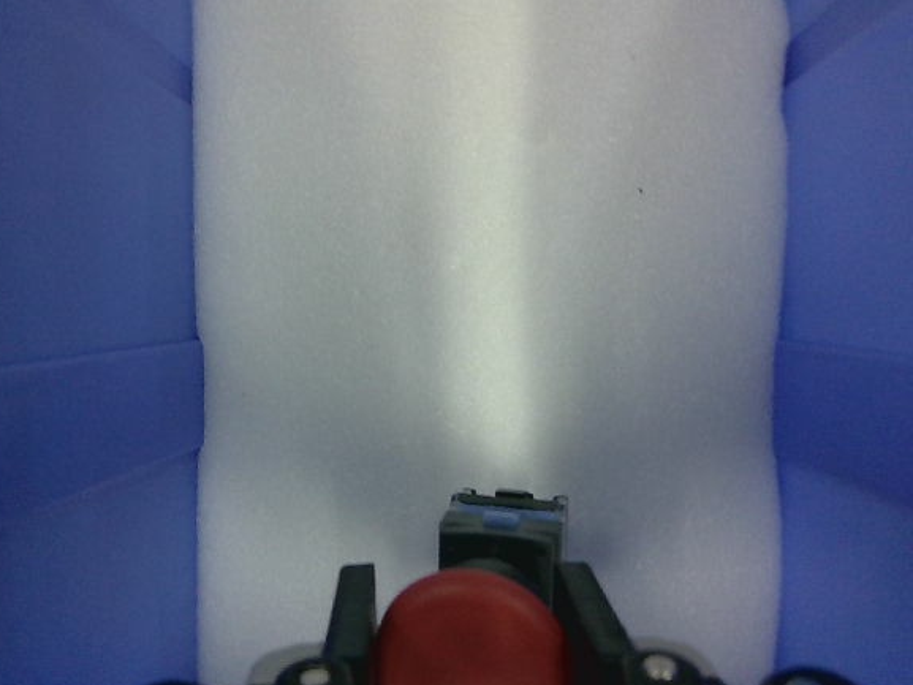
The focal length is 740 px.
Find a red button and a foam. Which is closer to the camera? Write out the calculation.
Red button: at (472, 646), depth ≈ 13.7 cm
Foam: at (489, 184), depth ≈ 21.5 cm
Compare the depths: 13.7 < 21.5
Closer to the camera: red button
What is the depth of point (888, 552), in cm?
16.0
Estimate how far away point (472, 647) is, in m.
0.137
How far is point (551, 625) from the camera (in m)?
0.139
